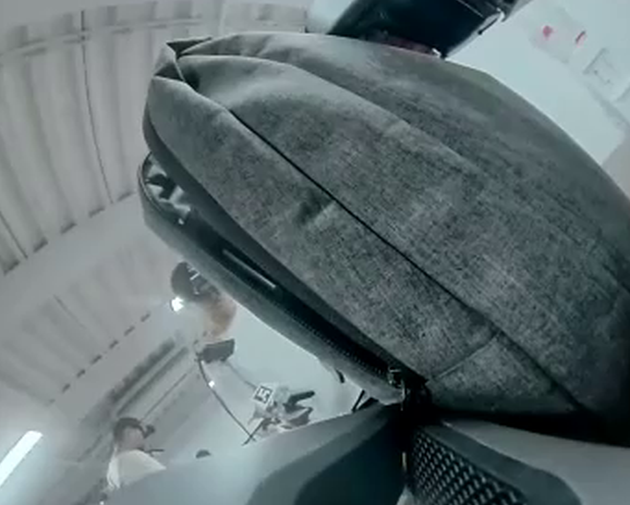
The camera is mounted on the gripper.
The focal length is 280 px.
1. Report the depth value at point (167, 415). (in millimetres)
about 4401 millimetres
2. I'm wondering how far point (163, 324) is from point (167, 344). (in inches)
about 35.4 inches
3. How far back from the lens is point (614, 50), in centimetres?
about 86.6 centimetres
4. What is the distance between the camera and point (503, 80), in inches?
about 60.8 inches
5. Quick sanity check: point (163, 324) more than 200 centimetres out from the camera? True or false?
true
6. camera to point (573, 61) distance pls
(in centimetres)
about 110.9 centimetres
